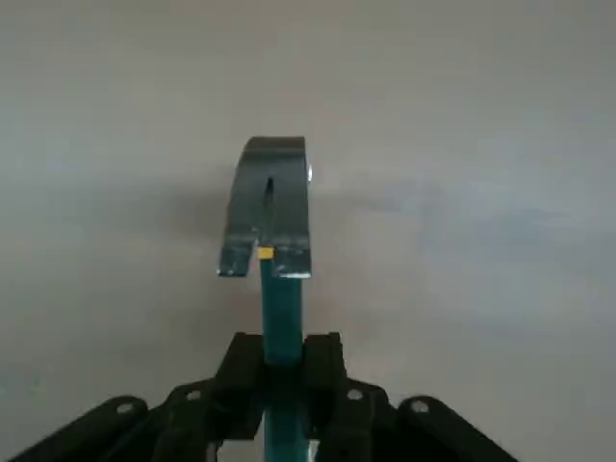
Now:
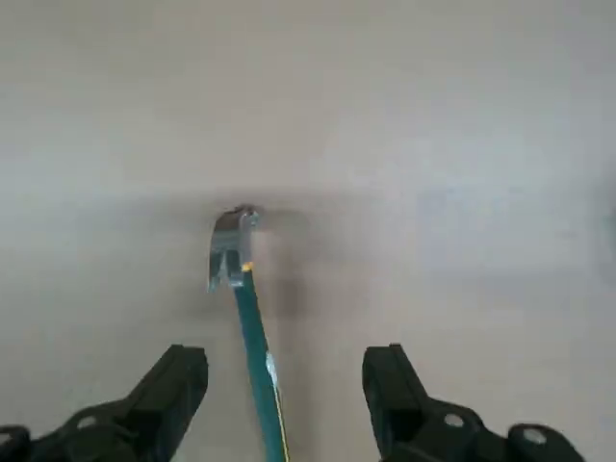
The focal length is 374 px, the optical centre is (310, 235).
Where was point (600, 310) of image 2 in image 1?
out of view
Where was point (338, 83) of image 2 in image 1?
[407, 44]
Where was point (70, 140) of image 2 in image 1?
[21, 77]
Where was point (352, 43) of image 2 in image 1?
out of view
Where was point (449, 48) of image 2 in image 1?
[571, 14]
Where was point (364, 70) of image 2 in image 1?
[446, 31]
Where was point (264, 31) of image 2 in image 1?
out of view
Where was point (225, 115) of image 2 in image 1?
[243, 70]
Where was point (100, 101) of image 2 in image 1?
[70, 28]
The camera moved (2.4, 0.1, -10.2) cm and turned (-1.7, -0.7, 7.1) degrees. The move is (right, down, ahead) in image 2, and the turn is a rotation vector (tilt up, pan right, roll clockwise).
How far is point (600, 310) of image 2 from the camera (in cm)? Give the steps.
Same point in image 1: out of view, so can't triangulate
Estimated depth ≈ 34.7 cm
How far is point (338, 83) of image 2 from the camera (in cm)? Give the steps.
Same point in image 1: (407, 44)
Lens distortion: small
Corrected for the turn = (407, 44) rotated by (1.7, 0.7, -7.1) degrees = (388, 18)
Disparity in y = 18 − 83 = -65 px
Pixels from centre = 18 − 235 = -217 px
Depth = (focal length × move down − pixels from centre × move ahead) / disparity = (374 × 0.1 − (-217) × (-10.2)) / (-65) = (37.4 − 2213.4) / (-65) = -2176 / (-65) = 33.5 cm
